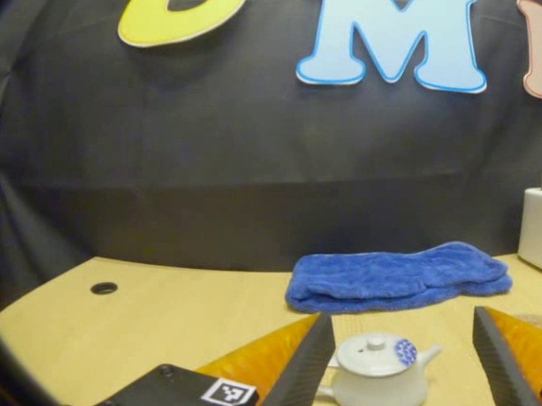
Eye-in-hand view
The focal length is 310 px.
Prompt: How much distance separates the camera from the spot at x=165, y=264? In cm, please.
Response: 62.4 cm

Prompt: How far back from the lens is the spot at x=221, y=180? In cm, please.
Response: 55.8 cm

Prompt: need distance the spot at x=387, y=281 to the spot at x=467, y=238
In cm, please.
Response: 25.6 cm

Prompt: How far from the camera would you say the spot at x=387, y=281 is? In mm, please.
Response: 418 mm

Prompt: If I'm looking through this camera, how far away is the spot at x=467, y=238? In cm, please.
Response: 52.2 cm

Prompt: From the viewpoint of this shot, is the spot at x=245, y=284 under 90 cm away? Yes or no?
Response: Yes

